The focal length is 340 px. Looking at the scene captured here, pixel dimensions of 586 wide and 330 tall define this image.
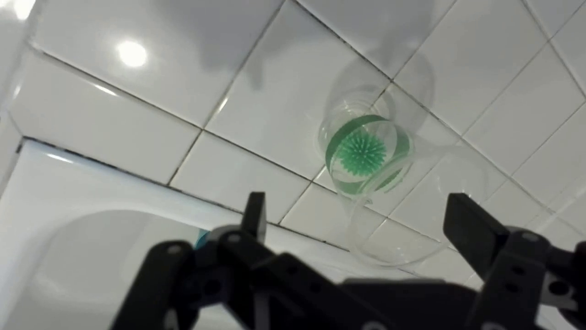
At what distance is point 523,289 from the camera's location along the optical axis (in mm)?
84

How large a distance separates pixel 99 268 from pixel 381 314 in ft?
1.778

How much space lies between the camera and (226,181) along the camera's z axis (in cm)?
28.2

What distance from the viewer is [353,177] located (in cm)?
32.1

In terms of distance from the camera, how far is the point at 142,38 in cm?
20.9

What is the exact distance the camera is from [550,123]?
0.361 meters

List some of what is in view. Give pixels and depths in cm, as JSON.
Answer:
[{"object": "ball", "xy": [362, 153], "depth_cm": 29.9}, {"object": "cup", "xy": [394, 178], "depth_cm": 33.8}, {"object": "sink", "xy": [101, 189], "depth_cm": 25.1}]

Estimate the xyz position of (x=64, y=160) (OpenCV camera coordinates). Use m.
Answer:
(-0.158, -0.003, 0.231)

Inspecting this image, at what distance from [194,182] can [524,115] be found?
1.087 ft

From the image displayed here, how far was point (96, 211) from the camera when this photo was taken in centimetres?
26.6

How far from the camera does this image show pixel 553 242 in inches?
19.67

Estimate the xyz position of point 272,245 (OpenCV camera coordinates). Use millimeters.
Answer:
(-22, 80, 335)

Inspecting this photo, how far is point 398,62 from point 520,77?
0.135 m

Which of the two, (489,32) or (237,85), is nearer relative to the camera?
(237,85)

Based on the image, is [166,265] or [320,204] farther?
[320,204]

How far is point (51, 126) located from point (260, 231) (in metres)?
0.179

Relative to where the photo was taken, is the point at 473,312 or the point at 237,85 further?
the point at 237,85

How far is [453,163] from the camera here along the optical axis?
0.351 meters
